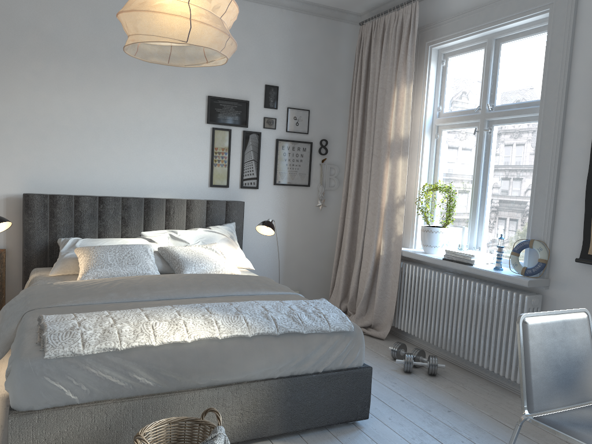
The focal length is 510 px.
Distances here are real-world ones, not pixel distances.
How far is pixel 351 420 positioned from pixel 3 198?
293cm

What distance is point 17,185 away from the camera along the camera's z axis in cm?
377

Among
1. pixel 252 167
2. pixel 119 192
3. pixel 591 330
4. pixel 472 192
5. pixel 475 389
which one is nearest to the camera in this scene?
pixel 591 330

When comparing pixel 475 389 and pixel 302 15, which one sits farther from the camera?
pixel 302 15

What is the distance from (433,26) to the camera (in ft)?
13.1

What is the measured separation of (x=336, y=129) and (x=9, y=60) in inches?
108

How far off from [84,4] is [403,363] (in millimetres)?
3492

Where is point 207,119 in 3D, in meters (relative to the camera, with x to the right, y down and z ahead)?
(-0.74, -0.94, 4.32)

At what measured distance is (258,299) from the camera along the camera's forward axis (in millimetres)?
2989

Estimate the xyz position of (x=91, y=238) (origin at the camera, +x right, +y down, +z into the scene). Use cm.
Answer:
(-155, 5, 388)

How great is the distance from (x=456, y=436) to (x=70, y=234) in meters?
2.96

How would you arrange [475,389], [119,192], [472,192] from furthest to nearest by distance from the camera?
[119,192], [472,192], [475,389]

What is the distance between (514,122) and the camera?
343 cm

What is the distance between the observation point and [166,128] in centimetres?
419

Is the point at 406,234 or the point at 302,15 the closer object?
the point at 406,234

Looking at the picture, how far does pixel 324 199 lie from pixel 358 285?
92cm

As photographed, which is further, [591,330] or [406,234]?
[406,234]

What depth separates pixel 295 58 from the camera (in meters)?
4.62

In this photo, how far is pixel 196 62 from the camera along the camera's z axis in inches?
64.3

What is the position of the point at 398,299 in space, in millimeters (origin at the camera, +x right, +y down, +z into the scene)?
(831, 549, 4152)

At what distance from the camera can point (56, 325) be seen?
6.95 ft

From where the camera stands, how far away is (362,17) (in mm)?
4750

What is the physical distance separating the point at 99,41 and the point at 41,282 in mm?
1904
